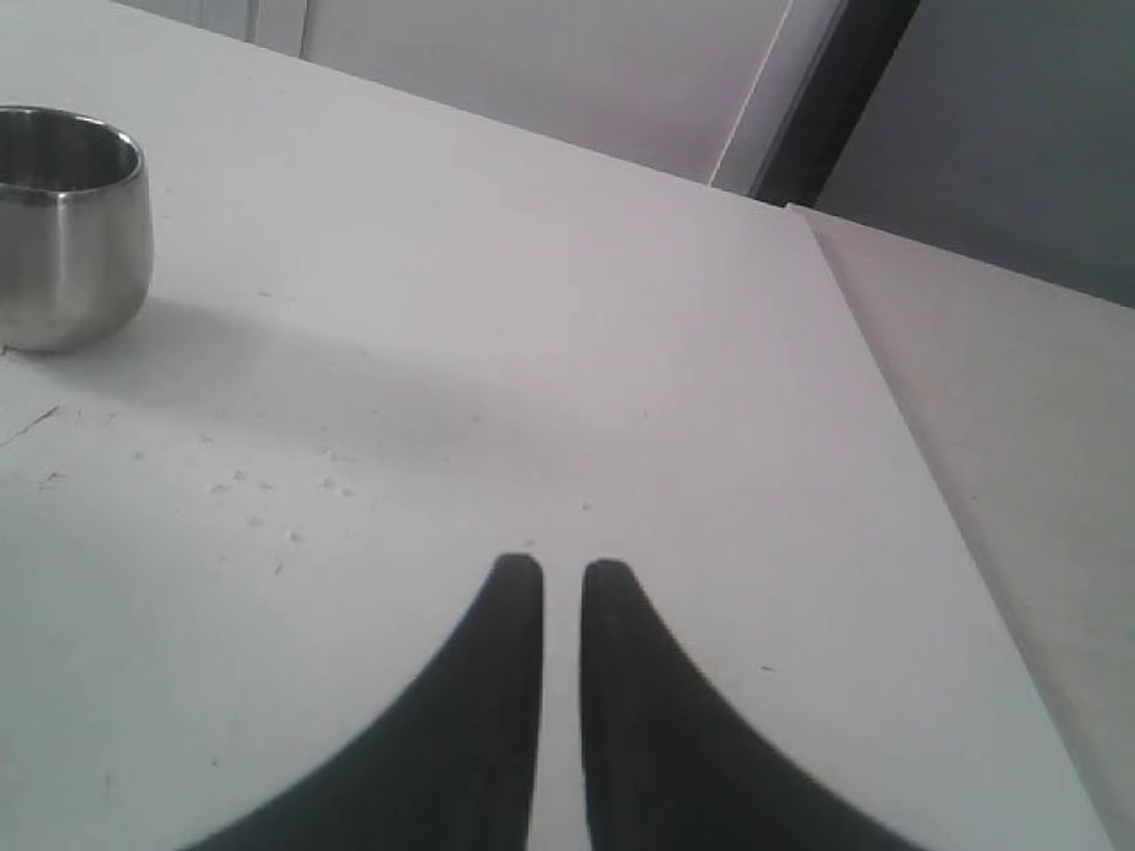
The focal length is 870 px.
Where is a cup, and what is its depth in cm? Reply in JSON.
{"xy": [68, 231], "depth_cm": 31.9}
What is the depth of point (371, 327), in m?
0.455
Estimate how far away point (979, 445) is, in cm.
55.1
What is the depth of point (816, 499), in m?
0.446
